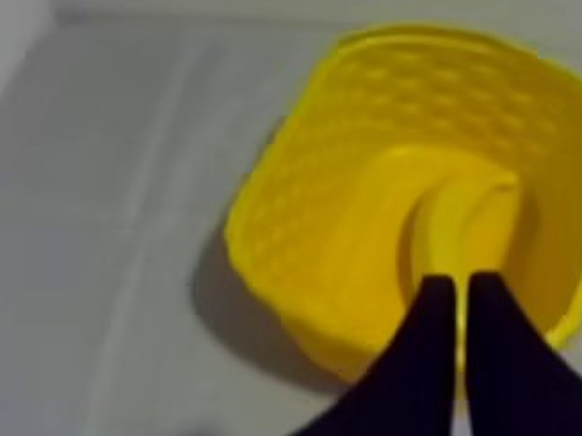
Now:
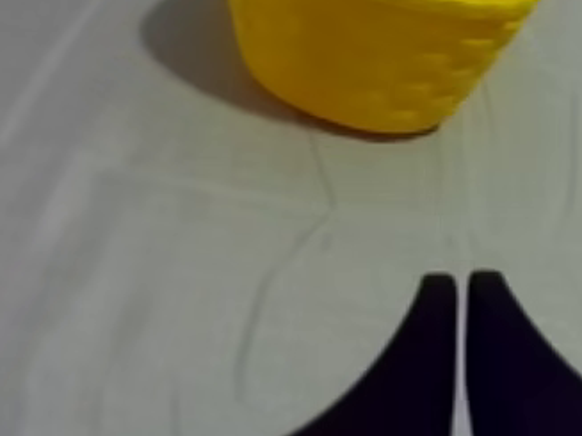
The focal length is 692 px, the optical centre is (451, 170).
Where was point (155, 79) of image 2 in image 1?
[219, 356]
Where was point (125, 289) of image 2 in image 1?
out of view
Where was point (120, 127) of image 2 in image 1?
[196, 422]
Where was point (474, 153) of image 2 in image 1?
hidden
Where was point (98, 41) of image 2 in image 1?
[155, 309]
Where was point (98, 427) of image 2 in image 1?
out of view
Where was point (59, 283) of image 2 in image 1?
out of view
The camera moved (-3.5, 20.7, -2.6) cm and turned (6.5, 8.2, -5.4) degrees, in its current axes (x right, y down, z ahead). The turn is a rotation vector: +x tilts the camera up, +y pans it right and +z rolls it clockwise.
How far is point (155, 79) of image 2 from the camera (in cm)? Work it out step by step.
Match in image 1: (219, 356)
Lens distortion: too large to triangulate
Estimated depth ≈ 40.4 cm
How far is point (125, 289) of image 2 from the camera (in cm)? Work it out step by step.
Match in image 1: out of view, so can't triangulate
Estimated depth ≈ 29.8 cm
